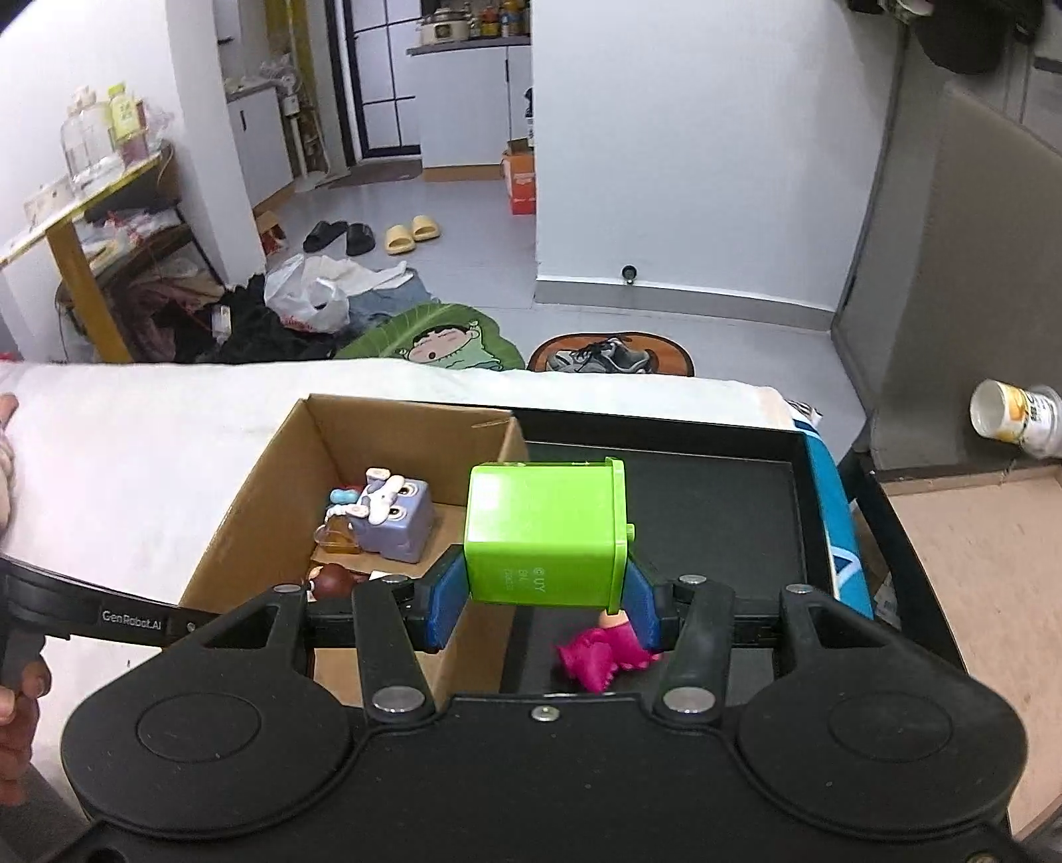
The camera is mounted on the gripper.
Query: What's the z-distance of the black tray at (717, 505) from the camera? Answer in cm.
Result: 35.5 centimetres
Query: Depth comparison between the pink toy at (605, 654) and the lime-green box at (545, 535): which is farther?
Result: the pink toy
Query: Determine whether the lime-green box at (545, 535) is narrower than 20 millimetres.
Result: no
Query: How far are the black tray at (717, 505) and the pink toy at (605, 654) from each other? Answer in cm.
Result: 15.4 centimetres
